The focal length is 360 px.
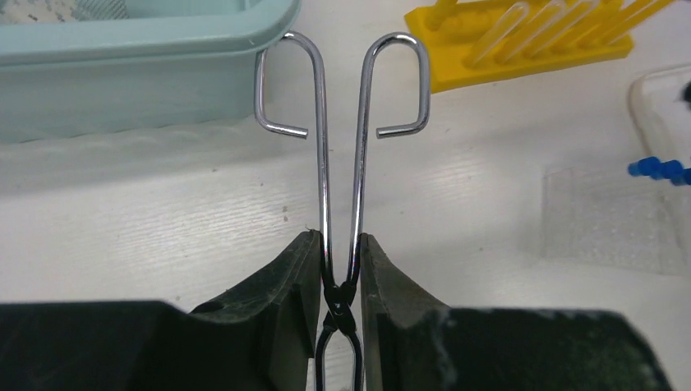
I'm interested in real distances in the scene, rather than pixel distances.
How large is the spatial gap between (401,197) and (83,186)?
239 millimetres

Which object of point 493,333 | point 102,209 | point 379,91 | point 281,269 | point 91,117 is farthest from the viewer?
point 379,91

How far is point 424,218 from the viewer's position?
29.8cm

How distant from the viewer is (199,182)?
0.27 meters

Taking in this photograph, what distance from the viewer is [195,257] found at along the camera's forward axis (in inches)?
10.29

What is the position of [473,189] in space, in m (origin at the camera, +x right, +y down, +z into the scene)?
(0.113, -0.005, 0.312)

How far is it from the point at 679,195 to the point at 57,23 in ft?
1.62

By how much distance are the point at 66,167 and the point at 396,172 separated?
0.25m

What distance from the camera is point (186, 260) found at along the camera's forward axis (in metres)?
0.26

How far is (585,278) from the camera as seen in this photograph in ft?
1.04

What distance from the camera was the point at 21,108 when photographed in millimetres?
192

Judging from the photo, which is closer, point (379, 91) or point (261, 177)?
point (261, 177)

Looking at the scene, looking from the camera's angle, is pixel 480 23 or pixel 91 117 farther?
pixel 480 23

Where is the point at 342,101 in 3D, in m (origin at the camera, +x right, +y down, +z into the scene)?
(-0.003, -0.080, 0.304)

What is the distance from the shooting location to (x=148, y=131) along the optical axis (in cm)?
27.1

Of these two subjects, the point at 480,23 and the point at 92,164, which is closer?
the point at 92,164

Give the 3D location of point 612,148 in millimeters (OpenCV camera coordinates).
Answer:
(266, -47, 347)

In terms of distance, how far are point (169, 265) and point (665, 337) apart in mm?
435

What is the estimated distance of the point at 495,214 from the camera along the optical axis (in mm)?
311

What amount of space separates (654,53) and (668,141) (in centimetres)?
10.2

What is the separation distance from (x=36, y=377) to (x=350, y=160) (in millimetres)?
271

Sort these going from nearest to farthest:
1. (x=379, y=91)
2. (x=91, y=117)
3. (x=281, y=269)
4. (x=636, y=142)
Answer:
(x=281, y=269) < (x=91, y=117) < (x=379, y=91) < (x=636, y=142)

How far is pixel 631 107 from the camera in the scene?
0.36m
